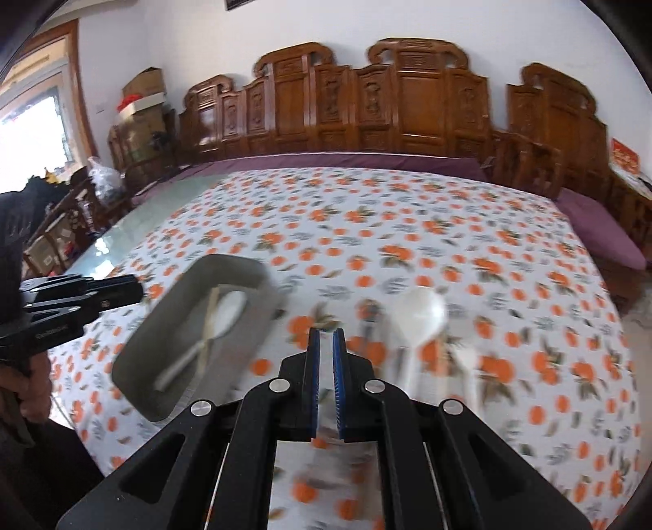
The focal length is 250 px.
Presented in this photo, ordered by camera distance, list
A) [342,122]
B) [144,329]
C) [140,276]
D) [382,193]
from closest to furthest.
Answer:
[144,329] < [140,276] < [382,193] < [342,122]

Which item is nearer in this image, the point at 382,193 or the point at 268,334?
the point at 268,334

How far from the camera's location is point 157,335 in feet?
0.81

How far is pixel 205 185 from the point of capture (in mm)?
733

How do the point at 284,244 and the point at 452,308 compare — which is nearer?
the point at 452,308

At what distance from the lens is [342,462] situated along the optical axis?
0.16m

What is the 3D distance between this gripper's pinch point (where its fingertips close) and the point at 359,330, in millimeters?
139

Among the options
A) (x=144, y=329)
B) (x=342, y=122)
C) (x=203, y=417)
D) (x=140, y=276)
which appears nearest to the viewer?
(x=203, y=417)

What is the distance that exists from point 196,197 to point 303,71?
101.7 centimetres

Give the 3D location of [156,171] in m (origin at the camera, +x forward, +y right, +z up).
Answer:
(1.462, -1.271, 0.781)

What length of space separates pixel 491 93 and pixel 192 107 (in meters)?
1.98

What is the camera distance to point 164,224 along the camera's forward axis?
559mm

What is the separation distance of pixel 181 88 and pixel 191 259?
197.5cm

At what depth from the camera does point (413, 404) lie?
2.74 inches

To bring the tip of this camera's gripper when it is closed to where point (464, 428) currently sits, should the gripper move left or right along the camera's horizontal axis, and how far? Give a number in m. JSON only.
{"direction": "right", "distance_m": 0.040}

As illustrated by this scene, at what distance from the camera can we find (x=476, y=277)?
29.4cm

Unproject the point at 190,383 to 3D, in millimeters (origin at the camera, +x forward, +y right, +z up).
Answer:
(225, -144, -116)

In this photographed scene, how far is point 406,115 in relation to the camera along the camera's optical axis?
3.308ft

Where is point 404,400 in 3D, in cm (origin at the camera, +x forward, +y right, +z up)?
(7.1, 2.5, -4.0)

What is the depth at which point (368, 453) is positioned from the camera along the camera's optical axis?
165 millimetres

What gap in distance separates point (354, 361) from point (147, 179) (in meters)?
2.00

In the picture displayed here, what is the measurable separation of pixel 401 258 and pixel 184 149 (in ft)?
6.68

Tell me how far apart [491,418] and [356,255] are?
27.0cm

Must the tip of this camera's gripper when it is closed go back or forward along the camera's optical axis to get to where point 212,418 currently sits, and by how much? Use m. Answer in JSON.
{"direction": "back", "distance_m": 0.066}

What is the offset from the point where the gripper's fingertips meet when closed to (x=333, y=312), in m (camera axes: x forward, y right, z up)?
(0.154, 0.009, -0.006)

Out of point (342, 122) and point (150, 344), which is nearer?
point (150, 344)

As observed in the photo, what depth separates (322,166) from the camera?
3.392ft
